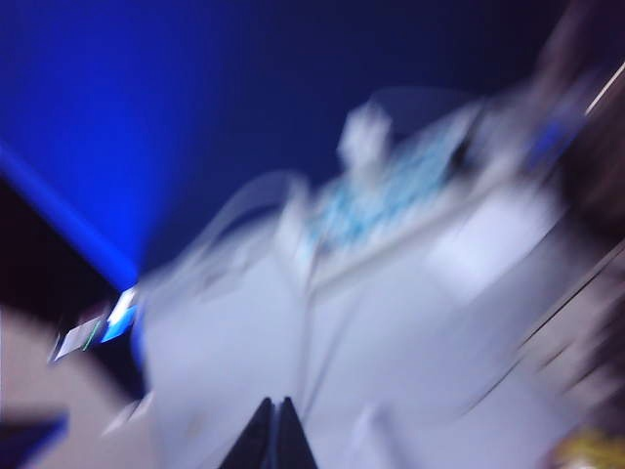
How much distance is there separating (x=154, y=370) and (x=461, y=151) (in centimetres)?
40.4

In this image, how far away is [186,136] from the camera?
44.3 centimetres

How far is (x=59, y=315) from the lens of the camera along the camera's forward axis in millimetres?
630

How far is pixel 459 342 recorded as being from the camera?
1.340 ft

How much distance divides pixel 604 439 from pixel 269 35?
411 millimetres

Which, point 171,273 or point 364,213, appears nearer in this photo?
point 364,213

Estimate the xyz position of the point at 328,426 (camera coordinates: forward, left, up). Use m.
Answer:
(0.395, -0.009, -0.171)

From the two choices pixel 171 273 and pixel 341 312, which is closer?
pixel 341 312

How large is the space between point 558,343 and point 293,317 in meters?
0.244

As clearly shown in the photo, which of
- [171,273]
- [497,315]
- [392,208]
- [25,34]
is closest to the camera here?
[25,34]

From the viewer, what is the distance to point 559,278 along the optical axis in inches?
16.45

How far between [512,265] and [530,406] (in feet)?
0.434

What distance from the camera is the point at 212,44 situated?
39.5 cm

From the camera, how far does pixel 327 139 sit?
1.653 feet

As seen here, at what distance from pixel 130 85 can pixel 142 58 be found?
2.7cm

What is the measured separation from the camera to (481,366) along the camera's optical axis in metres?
0.392

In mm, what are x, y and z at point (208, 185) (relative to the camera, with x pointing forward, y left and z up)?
(491, 121, 53)

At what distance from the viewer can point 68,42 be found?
0.358 m

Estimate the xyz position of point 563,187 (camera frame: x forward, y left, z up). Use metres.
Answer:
(0.437, -0.241, 0.045)

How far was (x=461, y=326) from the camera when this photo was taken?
1.366ft

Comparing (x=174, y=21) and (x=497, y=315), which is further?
(x=497, y=315)

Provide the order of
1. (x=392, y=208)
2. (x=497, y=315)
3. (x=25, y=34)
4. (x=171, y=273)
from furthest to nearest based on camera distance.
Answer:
(x=171, y=273)
(x=392, y=208)
(x=497, y=315)
(x=25, y=34)

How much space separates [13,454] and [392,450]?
285mm
